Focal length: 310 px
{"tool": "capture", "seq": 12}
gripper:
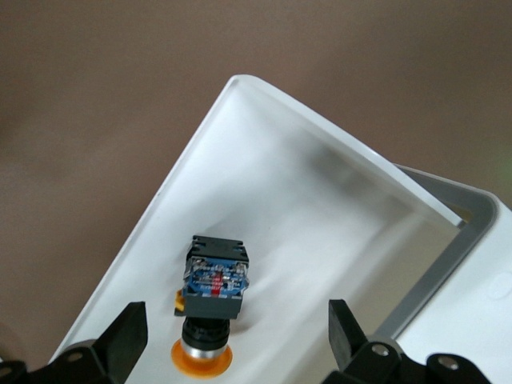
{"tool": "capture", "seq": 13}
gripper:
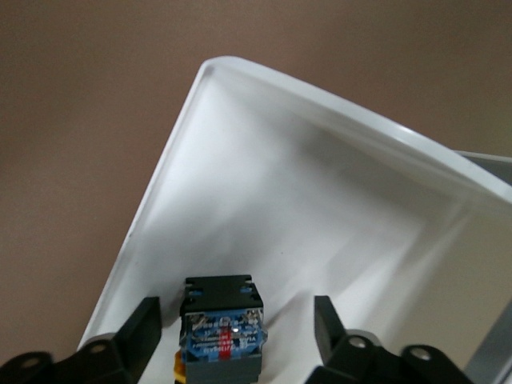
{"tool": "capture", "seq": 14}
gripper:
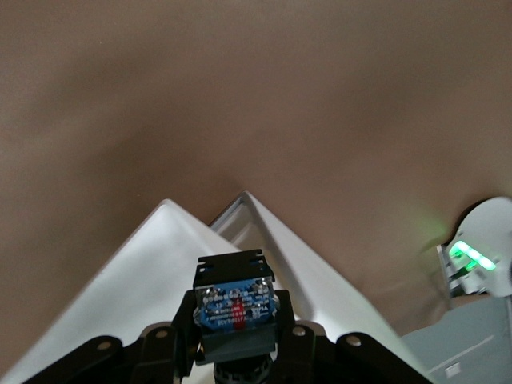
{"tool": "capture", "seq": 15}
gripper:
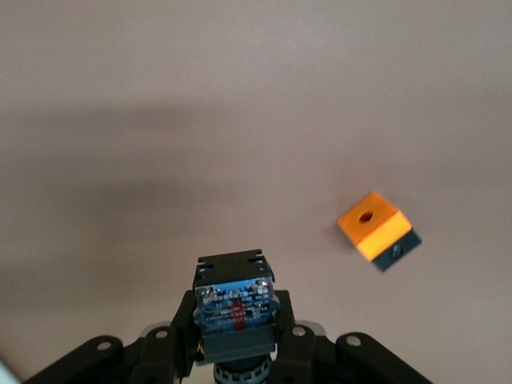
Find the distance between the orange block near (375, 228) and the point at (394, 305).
The point at (394, 305) lies at a distance from the orange block near (375, 228) of about 0.233m.

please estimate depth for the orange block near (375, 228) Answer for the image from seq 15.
The range from the camera to the orange block near (375, 228) is 0.398m.

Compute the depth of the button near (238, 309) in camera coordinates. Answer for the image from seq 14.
Relative to the camera, the button near (238, 309) sits at a depth of 0.133m.

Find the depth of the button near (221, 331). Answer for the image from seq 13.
The camera is separated from the button near (221, 331) by 0.130m.

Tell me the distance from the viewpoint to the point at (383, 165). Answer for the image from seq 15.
The point at (383, 165) has a depth from the camera of 0.443m.

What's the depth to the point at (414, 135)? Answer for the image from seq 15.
Measured from the camera, the point at (414, 135) is 0.431m away.

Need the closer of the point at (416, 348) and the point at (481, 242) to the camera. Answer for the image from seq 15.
Between the point at (416, 348) and the point at (481, 242), the lens is nearest to the point at (481, 242).

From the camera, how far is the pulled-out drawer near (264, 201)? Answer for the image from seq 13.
The depth at the pulled-out drawer near (264, 201) is 0.148m.

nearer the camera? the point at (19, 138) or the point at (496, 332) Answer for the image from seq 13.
Between the point at (19, 138) and the point at (496, 332), the one more in the foreground is the point at (496, 332).

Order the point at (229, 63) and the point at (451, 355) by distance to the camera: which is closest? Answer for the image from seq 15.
Depth-wise, of the point at (229, 63) and the point at (451, 355), the nearer is the point at (229, 63).

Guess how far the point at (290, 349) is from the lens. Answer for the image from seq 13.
Looking through the camera, the point at (290, 349) is about 0.173m away.

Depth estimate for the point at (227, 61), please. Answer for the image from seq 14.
The depth of the point at (227, 61) is 0.409m.

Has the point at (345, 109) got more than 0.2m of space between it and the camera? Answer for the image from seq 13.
no

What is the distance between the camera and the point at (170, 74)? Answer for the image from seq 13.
The point at (170, 74) appears at a camera distance of 0.315m.

